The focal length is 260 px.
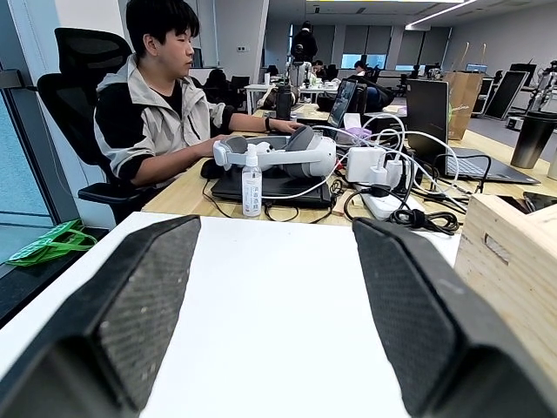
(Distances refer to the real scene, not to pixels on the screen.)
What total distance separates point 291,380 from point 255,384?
33mm

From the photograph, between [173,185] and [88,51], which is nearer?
[173,185]

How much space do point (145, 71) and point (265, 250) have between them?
0.909 m

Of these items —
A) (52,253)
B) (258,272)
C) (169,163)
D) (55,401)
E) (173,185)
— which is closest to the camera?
(55,401)

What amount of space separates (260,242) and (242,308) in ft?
0.455

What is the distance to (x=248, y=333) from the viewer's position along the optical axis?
0.937 feet

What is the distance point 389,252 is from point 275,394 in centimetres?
22.0

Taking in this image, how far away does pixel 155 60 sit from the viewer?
94.1 cm

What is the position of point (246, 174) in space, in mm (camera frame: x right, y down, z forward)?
(-57, -78, 499)

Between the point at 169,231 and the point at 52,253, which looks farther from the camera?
the point at 52,253

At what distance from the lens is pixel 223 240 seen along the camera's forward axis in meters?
0.437

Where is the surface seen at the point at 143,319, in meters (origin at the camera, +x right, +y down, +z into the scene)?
(-0.032, 0.025, 0.063)

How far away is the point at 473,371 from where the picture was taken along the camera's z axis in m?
0.048

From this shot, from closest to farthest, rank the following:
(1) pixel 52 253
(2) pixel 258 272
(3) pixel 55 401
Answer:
(3) pixel 55 401
(2) pixel 258 272
(1) pixel 52 253

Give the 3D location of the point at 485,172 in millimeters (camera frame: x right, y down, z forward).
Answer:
(552, -113, 699)

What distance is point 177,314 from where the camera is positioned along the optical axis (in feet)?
0.272

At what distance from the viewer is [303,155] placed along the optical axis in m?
0.589

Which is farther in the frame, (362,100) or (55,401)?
(362,100)

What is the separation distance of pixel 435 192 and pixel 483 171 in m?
0.258

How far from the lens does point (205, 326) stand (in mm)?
292

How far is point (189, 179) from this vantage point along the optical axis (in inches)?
27.77

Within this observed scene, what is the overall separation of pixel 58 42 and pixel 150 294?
4.239 feet

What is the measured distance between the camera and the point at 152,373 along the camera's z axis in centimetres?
6.7
